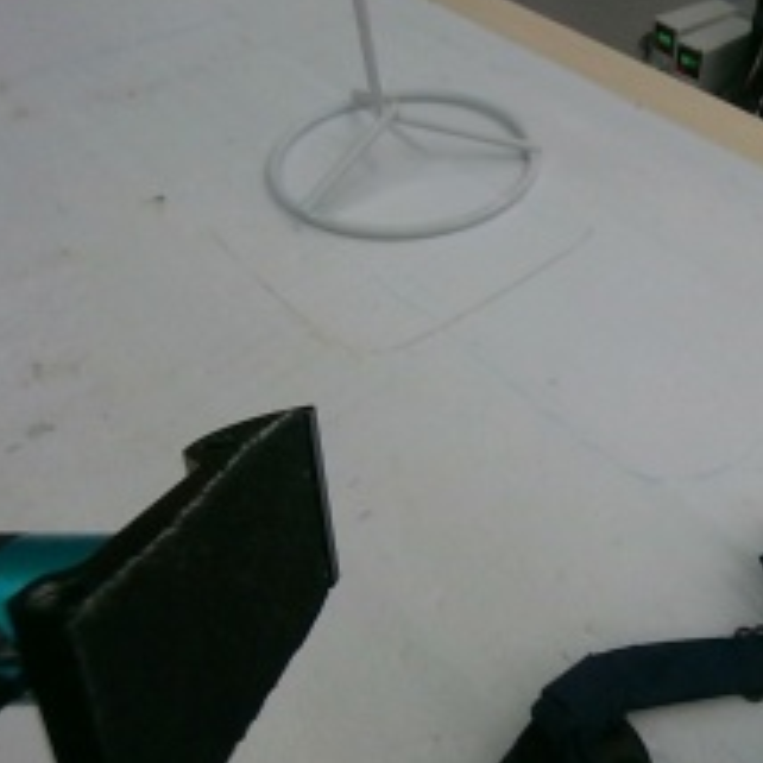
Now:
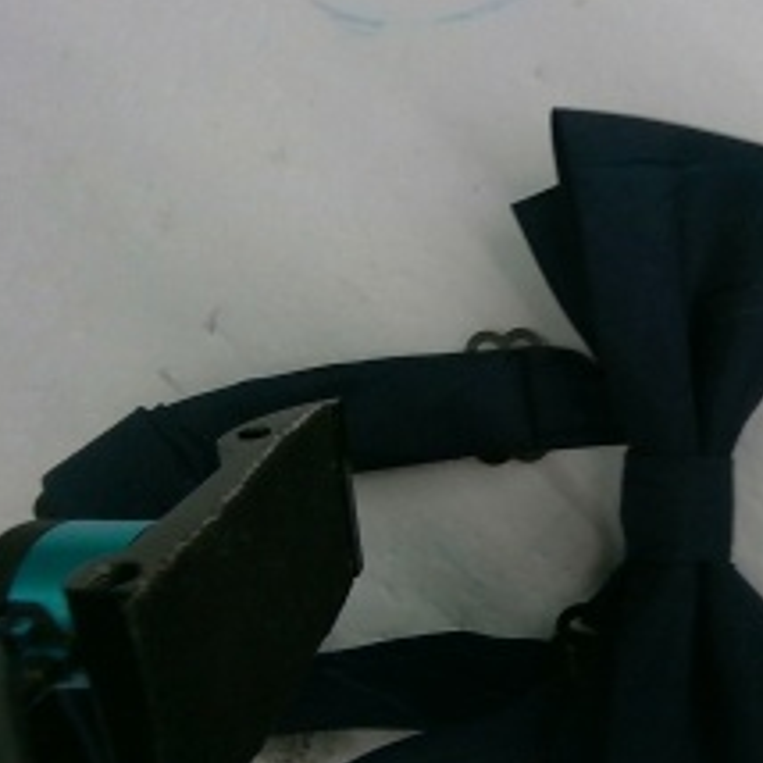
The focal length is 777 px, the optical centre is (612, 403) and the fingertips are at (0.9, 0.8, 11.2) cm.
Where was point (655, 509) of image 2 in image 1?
out of view
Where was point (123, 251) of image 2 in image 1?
[537, 591]
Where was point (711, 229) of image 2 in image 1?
out of view
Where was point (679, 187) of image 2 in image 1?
out of view
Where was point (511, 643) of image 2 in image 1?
out of view
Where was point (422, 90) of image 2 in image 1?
[687, 511]
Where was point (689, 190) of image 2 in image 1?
out of view
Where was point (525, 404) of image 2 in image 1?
out of view
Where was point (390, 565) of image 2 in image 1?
[701, 762]
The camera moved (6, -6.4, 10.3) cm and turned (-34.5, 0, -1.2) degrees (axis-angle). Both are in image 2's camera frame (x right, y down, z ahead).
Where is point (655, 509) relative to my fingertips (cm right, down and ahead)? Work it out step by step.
In image 1: out of view, so can't triangulate
Depth ≈ 10.4 cm
Right of the camera = (x - centre x) * depth / focal length = (655 - 612) * 10.4 / 777 = 0.6 cm
Down from the camera = (y - centre y) * depth / focal length = (509 - 403) * 10.4 / 777 = 1.4 cm
Offset = (right, down, depth) - fingertips = (0.6, 1.4, 10.4) - (0.9, 0.8, 11.2) = (-0.3, 0.6, -0.8) cm
Would the fingertips close on that exact spot? yes
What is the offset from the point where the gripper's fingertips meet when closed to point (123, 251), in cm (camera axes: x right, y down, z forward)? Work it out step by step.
In image 1: (537, 591)
Lens distortion: small
With the camera's turn undone = (537, 591) rotated by (34.5, 0, 1.2) degrees = (535, 105)
Parallax in x = 535 - 123 = 412 px
Pixels from centre = 535 - 612 = -77 px
Depth = (focal length * move right - pixels from centre * move ahead) / parallax = (777 * 6 - (-77) * 10.3) / 412 = (4662 - (-793.1)) / 412 = 5455.1 / 412 = 13.2 cm
Right of the camera = (x - centre x) * depth / focal length = (123 - 612) * 13.2 / 777 = -8.3 cm
Down from the camera = (y - centre y) * depth / focal length = (251 - 403) * 13.2 / 777 = -2.6 cm
Offset = (right, down, depth) - fingertips = (-8.3, -2.6, 13.2) - (0.9, 0.8, 11.2) = (-9.2, -3.4, 2.0) cm
Would the fingertips close on that exact spot? no
